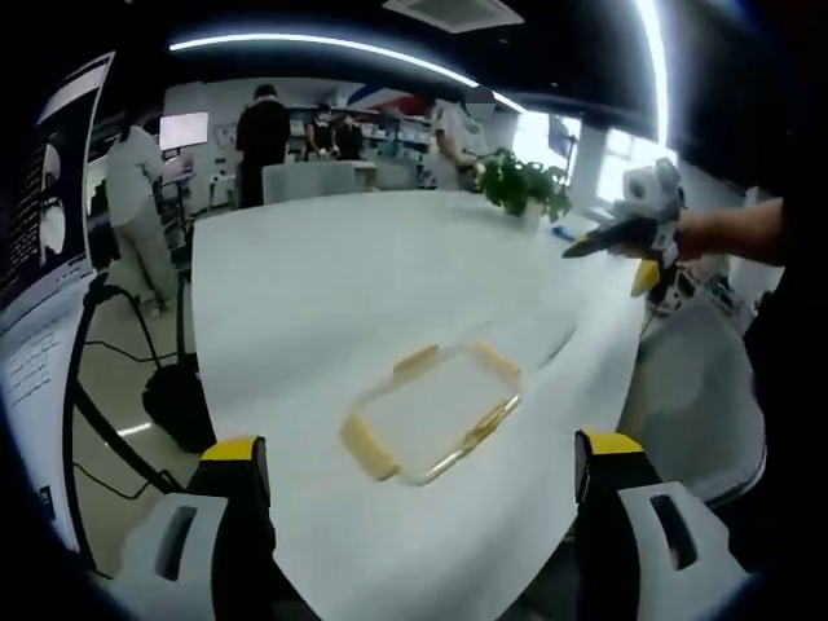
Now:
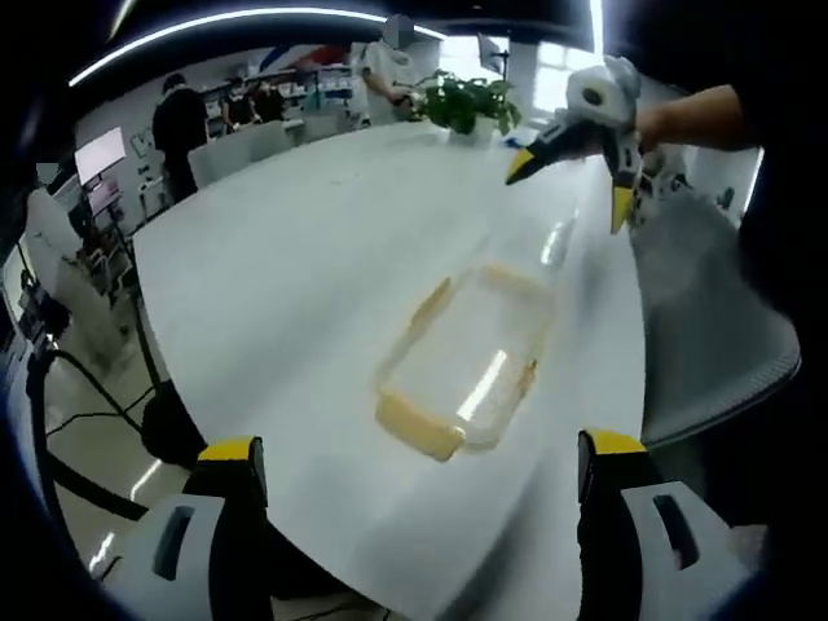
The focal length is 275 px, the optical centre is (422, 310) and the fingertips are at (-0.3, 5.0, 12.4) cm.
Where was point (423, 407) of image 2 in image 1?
[379, 437]
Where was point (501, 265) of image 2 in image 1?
[491, 347]
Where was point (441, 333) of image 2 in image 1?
[418, 388]
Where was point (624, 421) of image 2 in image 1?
[555, 500]
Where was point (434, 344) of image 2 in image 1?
[407, 395]
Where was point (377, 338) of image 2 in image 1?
[364, 376]
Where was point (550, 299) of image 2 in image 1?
[522, 385]
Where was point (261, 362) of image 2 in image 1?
[270, 368]
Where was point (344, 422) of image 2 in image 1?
[315, 428]
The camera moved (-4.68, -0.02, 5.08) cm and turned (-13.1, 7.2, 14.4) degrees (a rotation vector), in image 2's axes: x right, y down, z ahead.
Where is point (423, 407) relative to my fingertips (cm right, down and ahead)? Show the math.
In image 1: (379, 437)
Lens distortion: small
Without the rotation = (379, 437) rotated by (13.1, -7.2, -14.4) degrees = (372, 379)
Shift in x = 372 - 423 = -51 px
Pixels from centre = 372 - 422 = -50 px
Depth = (focal length * move right - pixels from centre * move ahead) / shift = (275 * (-4.68) - (-50) * 5.08) / (-51) = (-1287 - (-254)) / (-51) = -1033 / (-51) = 20.3 cm
Right of the camera: about 0.1 cm
Down from the camera: about 7.6 cm
From the fingertips = (right, down, depth) - fingertips = (0.1, 7.6, 20.3) - (-0.3, 5.0, 12.4) = (0.4, 2.6, 7.9) cm
If I closed now, would that point be between the fingertips? no
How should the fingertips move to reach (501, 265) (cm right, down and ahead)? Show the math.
In image 1: (491, 347)
Lens distortion: small
Without the rotation = (491, 347) rotated by (13.1, -7.2, -14.4) degrees = (455, 271)
Shift in x = 455 - 501 = -46 px
Pixels from centre = 455 - 422 = 33 px
Depth = (focal length * move right - pixels from centre * move ahead) / shift = (275 * (-4.68) - 33 * 5.08) / (-46) = (-1287 - 167.64) / (-46) = -1454.64 / (-46) = 31.6 cm
Right of the camera: about 9.5 cm
Down from the camera: about -5.3 cm
From the fingertips = (right, down, depth) - fingertips = (9.5, -5.3, 31.6) - (-0.3, 5.0, 12.4) = (9.8, -10.3, 19.2) cm
If I closed now, would that point be between the fingertips? no
